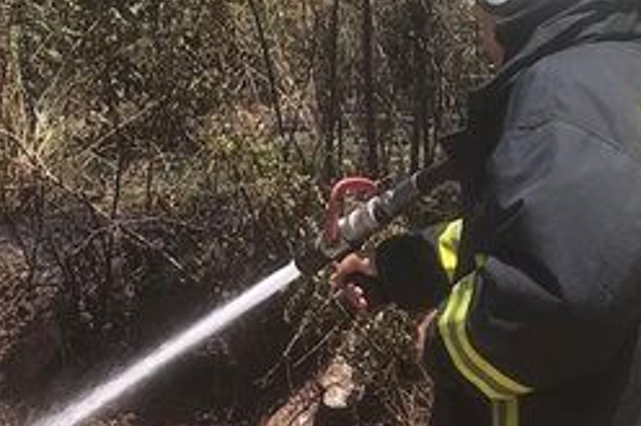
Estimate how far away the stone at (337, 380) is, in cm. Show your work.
Opposite edges: (339, 356), (339, 409)
True size ≈ 17.8 cm
Apparent size = 409 - 356 = 53 px
Focal length ≈ 1580 px
Depth = focal length · true size / apparent size = 1580 · 17.8 / 53 = 530.6 cm
